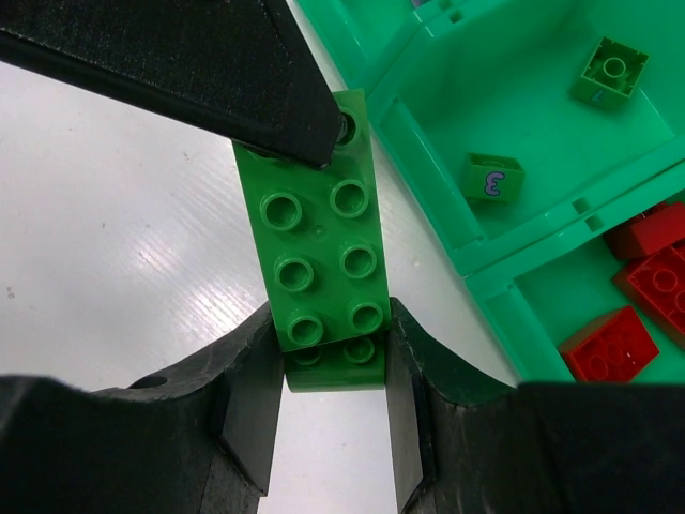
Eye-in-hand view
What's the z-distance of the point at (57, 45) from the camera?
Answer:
6.6 cm.
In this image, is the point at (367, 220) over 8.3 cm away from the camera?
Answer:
Yes.
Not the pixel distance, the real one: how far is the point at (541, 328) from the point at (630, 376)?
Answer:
5.9 cm.
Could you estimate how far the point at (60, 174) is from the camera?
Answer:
30.3 cm.
